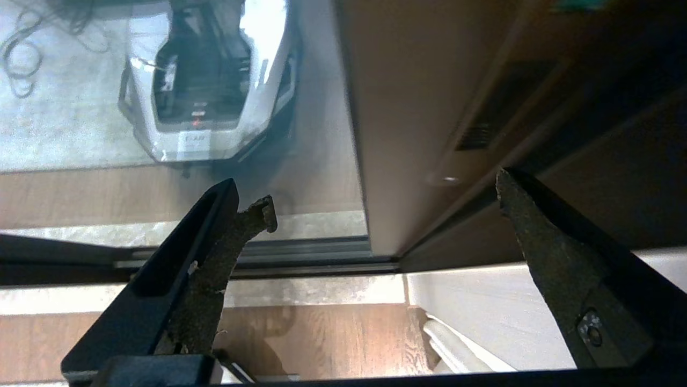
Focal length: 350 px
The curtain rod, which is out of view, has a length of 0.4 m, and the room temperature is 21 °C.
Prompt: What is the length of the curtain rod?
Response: The curtain rod is 0.4 m long.

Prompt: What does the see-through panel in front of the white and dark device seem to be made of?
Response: It seems to be made of glass.

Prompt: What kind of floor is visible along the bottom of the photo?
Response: It is a brown floor with a wood-grain look.

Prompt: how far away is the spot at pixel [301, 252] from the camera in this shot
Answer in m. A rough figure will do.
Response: Roughly 1.2 metres

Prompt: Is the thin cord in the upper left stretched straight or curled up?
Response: Curled in loose loops

